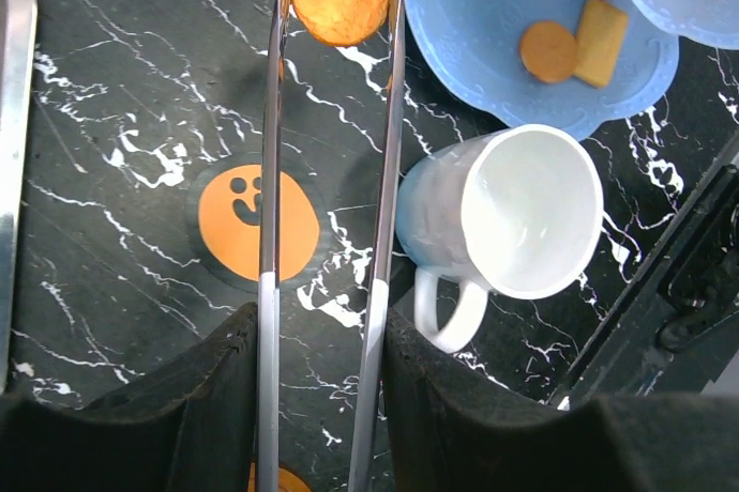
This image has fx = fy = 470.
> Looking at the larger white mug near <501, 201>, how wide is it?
About 4.4 inches.
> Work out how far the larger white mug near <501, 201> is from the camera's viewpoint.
About 11.7 inches.
